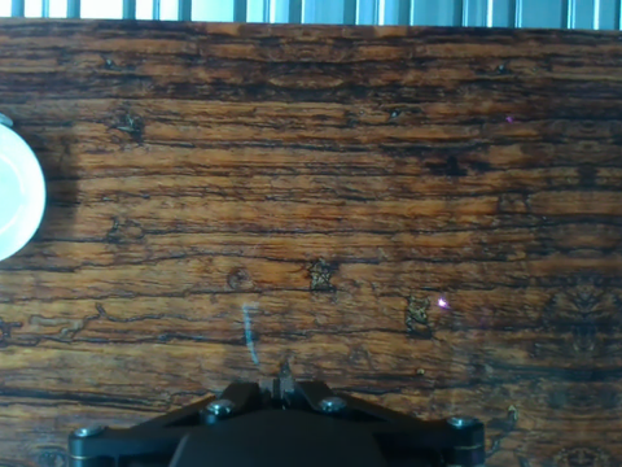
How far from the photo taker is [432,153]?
0.44 metres

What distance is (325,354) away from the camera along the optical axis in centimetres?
43.5

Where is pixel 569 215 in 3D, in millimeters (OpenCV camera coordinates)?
(191, -13, 443)

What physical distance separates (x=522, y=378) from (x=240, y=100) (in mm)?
293

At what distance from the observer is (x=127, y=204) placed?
1.390 feet

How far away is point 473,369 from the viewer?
44.2 cm

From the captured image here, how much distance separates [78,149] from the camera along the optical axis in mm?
421

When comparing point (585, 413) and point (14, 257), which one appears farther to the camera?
point (585, 413)

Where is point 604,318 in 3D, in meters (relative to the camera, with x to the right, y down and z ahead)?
(0.218, 0.063, 0.447)

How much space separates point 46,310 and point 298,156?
21.6cm

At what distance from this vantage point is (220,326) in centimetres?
43.0

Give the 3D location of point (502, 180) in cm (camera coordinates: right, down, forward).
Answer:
(14.1, -3.9, 43.9)

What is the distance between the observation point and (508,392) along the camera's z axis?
0.44m

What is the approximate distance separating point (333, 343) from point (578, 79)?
26.5 centimetres

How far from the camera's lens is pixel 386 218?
43.5 cm

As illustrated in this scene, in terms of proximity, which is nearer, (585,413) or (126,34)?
(126,34)

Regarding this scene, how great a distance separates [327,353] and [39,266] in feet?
0.72

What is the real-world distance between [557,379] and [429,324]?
0.10 meters

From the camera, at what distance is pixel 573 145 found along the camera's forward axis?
44.2 centimetres

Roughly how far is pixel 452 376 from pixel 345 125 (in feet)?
0.67
